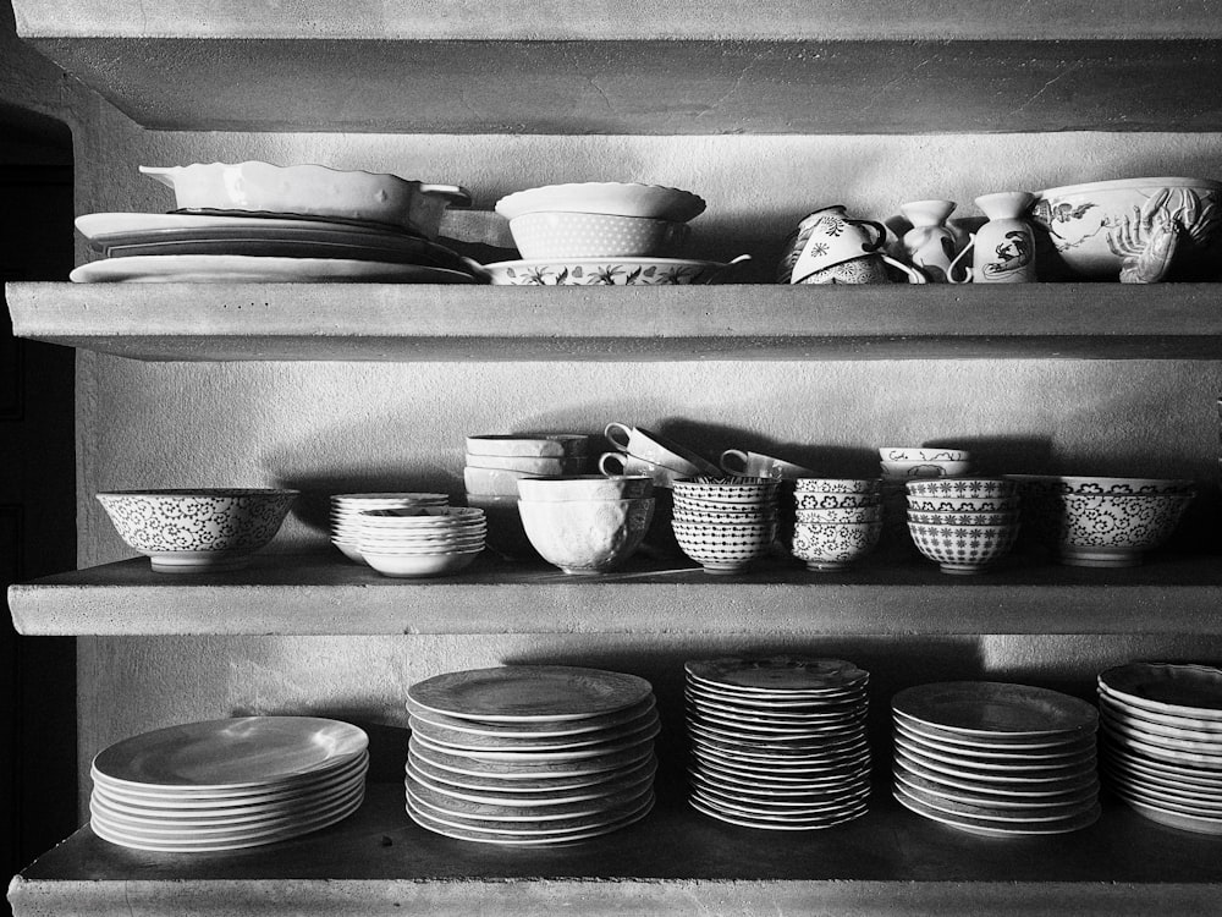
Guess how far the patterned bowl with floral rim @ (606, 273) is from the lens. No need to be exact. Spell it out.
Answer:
One hundred forty-four centimetres
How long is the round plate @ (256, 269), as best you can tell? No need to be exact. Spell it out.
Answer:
Forty centimetres
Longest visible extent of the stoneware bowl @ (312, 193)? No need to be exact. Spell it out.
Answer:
Thirty-four centimetres
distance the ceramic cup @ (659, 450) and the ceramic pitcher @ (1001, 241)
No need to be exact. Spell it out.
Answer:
Forty-four centimetres
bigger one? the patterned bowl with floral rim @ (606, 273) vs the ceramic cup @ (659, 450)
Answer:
The patterned bowl with floral rim
